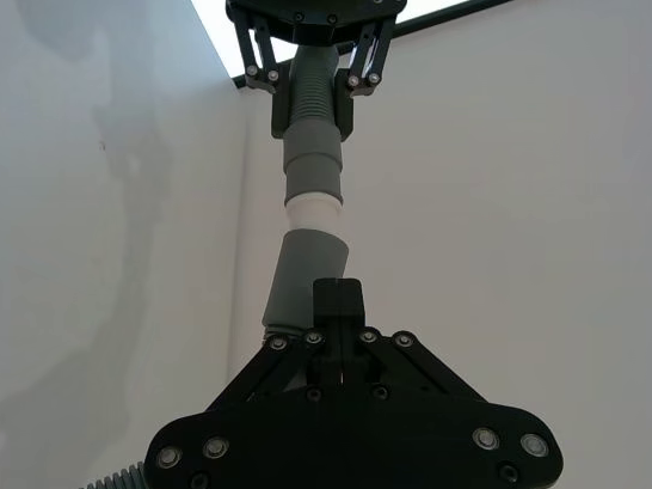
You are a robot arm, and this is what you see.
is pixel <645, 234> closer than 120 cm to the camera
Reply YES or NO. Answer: YES.
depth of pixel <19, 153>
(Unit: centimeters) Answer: 28 cm or so.
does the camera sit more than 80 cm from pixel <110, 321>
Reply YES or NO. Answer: NO.
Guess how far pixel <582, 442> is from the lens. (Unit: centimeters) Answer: It's about 41 cm away.
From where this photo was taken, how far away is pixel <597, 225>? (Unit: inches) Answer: The depth is 20 in.
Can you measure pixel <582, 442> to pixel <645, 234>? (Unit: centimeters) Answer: That's roughly 22 cm.
